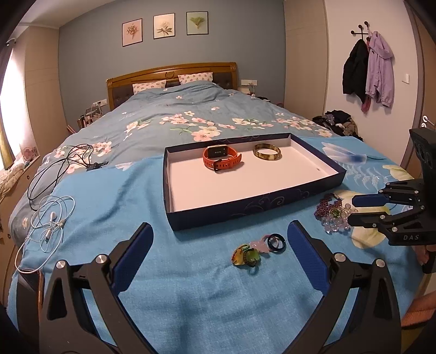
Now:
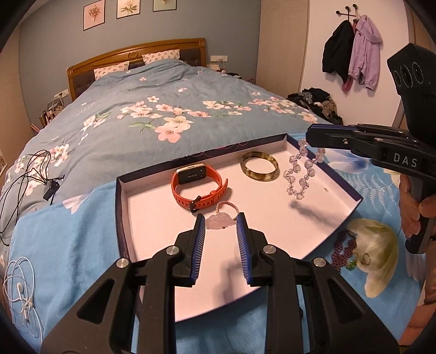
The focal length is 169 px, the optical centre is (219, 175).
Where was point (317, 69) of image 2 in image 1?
[338, 91]
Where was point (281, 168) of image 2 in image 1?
[283, 155]
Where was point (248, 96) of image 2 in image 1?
[273, 116]
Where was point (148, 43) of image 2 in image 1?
[183, 65]
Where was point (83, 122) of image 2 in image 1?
[126, 126]
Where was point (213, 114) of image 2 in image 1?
[240, 128]
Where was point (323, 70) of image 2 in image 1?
[344, 92]
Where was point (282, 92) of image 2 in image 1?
[307, 115]
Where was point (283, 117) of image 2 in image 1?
[300, 131]
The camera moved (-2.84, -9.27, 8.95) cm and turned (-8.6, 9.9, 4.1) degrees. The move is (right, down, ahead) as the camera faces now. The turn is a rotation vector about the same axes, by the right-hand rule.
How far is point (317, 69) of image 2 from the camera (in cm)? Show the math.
Match in image 1: (338, 91)
Lens distortion: too large to triangulate
Estimated depth: about 131.9 cm
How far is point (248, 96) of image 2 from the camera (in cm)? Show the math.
Match in image 1: (273, 116)
Lens distortion: too large to triangulate
Estimated depth: about 88.8 cm
